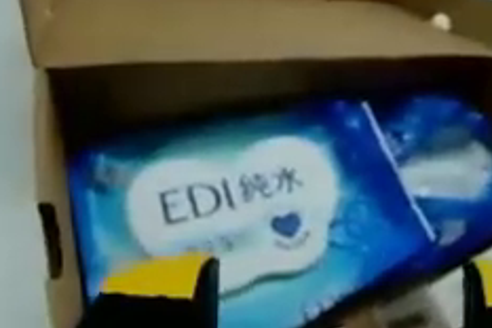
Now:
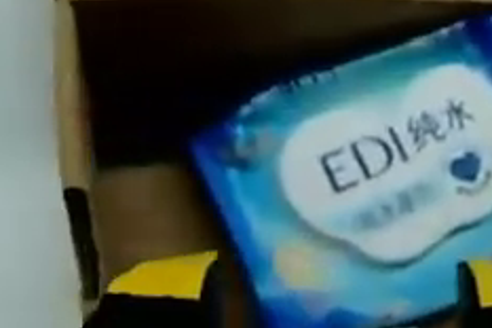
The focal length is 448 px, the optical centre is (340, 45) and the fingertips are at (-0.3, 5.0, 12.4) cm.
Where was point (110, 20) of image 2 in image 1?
[75, 80]
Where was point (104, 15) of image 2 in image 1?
[70, 77]
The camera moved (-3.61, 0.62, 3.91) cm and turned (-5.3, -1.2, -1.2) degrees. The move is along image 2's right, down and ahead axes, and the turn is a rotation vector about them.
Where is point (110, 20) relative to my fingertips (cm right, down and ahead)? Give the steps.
Same point in image 1: (75, 80)
Lens distortion: too large to triangulate
Estimated depth: about 13.5 cm
Right of the camera: about -7.6 cm
Down from the camera: about -0.9 cm
From the fingertips = (right, down, depth) - fingertips = (-7.6, -0.9, 13.5) - (-0.3, 5.0, 12.4) = (-7.3, -5.9, 1.1) cm
Between the fingers? no
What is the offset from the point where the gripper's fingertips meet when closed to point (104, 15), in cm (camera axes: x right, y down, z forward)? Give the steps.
Same point in image 1: (70, 77)
Lens distortion: too large to triangulate
Estimated depth: about 13.3 cm
Right of the camera: about -7.8 cm
Down from the camera: about -1.0 cm
From the fingertips = (right, down, depth) - fingertips = (-7.8, -1.0, 13.3) - (-0.3, 5.0, 12.4) = (-7.5, -6.0, 0.9) cm
Between the fingers? no
